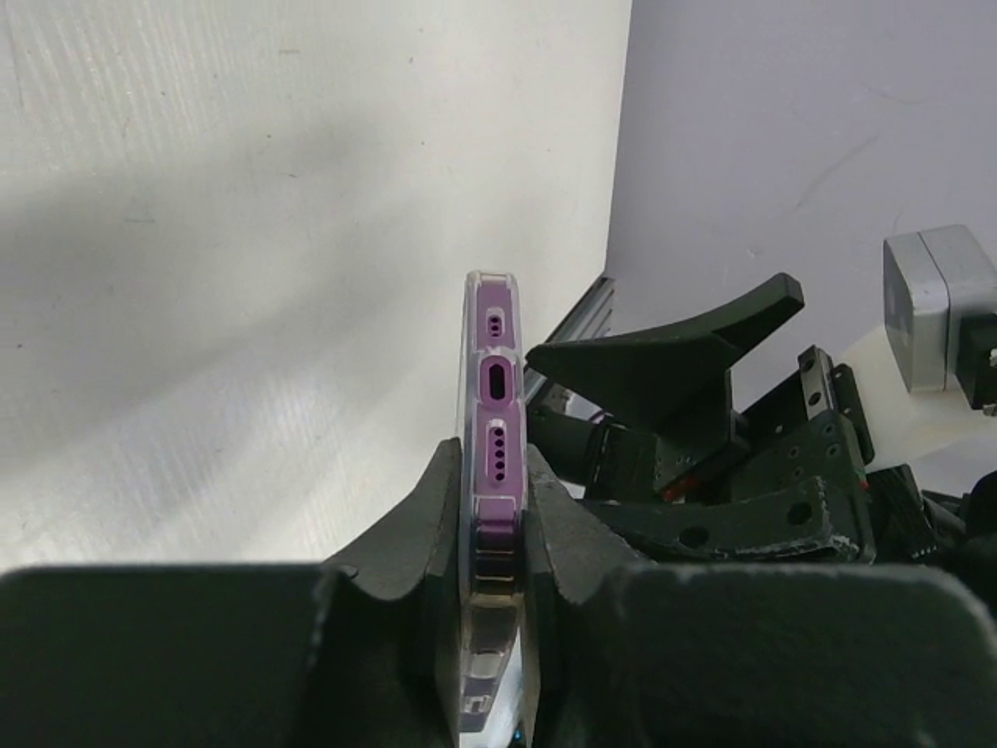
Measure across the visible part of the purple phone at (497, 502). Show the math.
True span ≈ 1.1 cm
Edge pixels: (462, 502), (526, 503)
Span in pixels = √((526 - 462)² + (503 - 502)²) = 64 px
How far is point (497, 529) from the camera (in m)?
0.106
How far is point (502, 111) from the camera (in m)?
0.395
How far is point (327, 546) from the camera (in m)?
0.331
